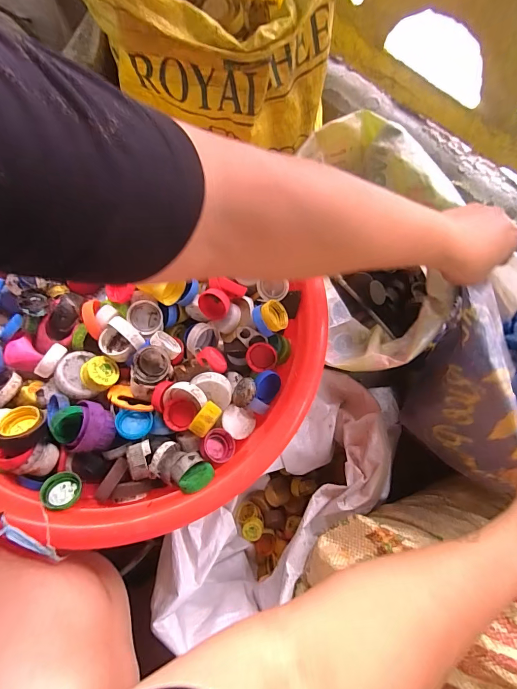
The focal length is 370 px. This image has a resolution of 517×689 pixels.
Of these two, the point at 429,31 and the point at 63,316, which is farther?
the point at 429,31

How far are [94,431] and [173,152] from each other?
0.242 meters

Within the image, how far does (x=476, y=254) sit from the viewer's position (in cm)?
30.4

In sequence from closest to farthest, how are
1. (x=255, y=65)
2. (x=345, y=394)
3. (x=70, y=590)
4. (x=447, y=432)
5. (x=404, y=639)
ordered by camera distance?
(x=404, y=639), (x=70, y=590), (x=255, y=65), (x=447, y=432), (x=345, y=394)

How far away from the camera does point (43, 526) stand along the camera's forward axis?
287 millimetres

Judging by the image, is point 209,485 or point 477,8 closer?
point 209,485

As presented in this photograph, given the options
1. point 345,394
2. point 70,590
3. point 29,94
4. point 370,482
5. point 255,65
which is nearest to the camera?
point 29,94

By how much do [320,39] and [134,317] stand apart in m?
0.342

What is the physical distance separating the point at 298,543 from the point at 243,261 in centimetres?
36.5

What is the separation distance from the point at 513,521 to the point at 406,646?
135mm

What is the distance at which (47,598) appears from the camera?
27.0cm

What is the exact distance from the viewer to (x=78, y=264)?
0.553 ft

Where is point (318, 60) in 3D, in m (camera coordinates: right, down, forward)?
(0.064, -0.301, 0.391)

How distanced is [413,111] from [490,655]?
2.284 feet

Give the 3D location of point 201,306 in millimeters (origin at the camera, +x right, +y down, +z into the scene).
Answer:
(-56, -37, 364)

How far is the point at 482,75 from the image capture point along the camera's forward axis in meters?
0.478

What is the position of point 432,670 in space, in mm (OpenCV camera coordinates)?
(105, 196, 215)

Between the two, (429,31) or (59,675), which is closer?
(59,675)

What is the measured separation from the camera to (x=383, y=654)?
21.6 cm

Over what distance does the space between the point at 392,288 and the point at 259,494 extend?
38.9 centimetres

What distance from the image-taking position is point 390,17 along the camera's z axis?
51.1 cm

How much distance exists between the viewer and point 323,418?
49.9 centimetres

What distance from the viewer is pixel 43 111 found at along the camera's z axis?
5.23 inches
